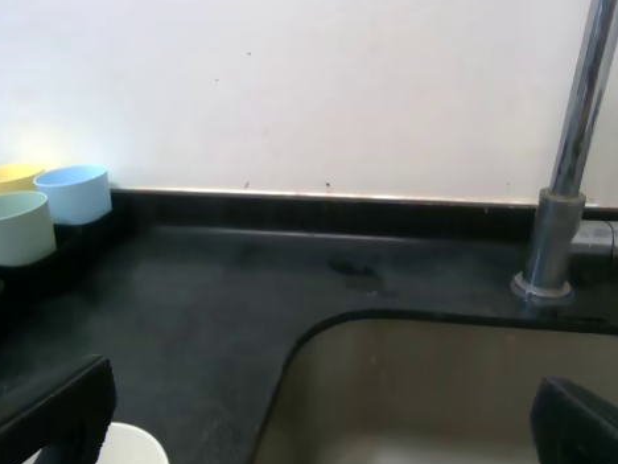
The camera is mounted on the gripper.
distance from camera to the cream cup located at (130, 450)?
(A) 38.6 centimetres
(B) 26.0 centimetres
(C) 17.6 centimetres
(C)
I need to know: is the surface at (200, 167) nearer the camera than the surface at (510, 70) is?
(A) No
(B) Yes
(A)
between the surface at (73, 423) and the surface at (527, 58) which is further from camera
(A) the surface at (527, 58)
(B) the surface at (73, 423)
(A)
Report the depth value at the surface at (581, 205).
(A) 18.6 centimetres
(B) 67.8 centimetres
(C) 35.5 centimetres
(C)
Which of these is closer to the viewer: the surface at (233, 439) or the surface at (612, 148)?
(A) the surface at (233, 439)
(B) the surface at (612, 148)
(A)
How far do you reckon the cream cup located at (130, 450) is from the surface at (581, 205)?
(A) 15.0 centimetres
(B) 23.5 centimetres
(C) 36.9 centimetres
(C)
